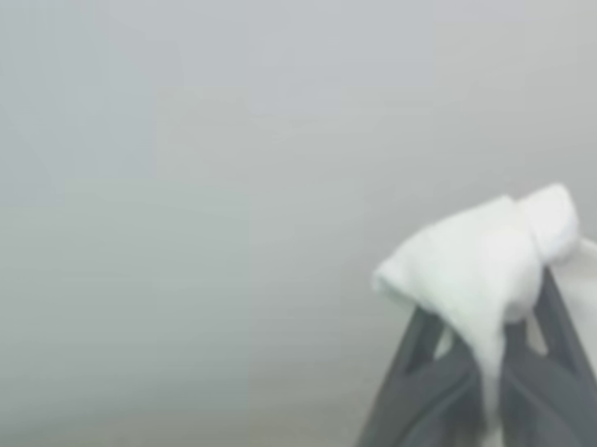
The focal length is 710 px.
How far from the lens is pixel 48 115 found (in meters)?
0.579

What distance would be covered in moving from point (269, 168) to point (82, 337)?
0.716 ft

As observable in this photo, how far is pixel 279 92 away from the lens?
563 mm

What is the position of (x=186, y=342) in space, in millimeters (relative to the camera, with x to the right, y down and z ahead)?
(-92, 102, 666)

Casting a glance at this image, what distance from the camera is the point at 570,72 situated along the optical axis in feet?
1.782

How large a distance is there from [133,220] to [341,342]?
0.203m

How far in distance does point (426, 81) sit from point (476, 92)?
0.042 m

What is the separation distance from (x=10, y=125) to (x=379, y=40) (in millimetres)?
270

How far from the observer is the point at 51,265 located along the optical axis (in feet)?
2.082

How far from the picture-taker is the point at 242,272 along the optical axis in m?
0.633

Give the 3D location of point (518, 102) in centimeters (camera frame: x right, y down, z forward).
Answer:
(17.6, -10.1, 55.8)

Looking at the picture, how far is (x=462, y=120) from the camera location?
0.565 m

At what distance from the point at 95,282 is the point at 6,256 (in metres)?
0.065

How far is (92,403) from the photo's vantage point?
0.695 metres

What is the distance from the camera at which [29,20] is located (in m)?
0.548

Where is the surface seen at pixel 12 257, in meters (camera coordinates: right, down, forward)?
(-0.214, 0.026, 0.634)

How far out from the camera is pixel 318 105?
565 mm

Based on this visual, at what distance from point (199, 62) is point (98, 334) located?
0.254 m
